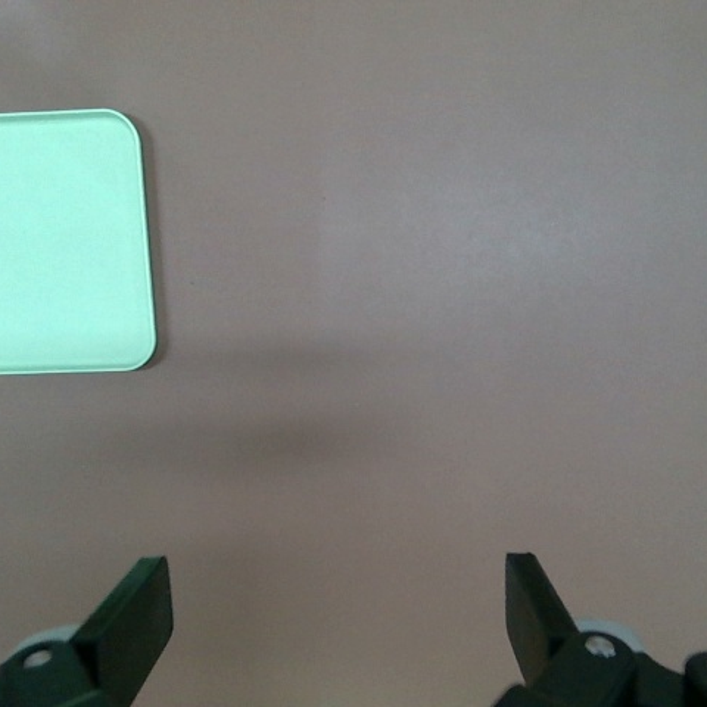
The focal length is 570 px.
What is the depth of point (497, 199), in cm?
57.3
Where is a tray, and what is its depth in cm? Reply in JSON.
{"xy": [27, 257], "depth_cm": 59.3}
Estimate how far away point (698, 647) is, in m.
0.627
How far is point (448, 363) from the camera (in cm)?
59.6
